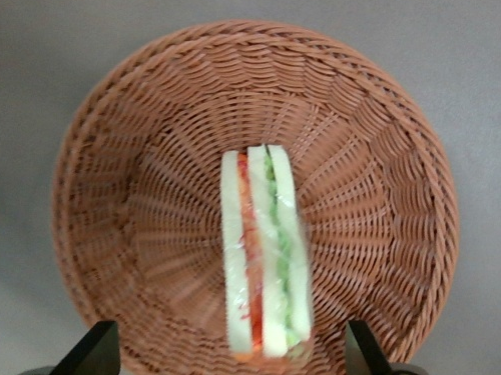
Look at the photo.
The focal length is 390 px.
Hey, can you tell me if the sandwich near <270, 310> is narrower than 3.3 centimetres?
a) Yes
b) No
b
Assuming the sandwich near <270, 310> stays put, should the round reddish-brown wicker basket near <207, 90> be carried down or up in the picture to reach it?
a) up
b) down
b
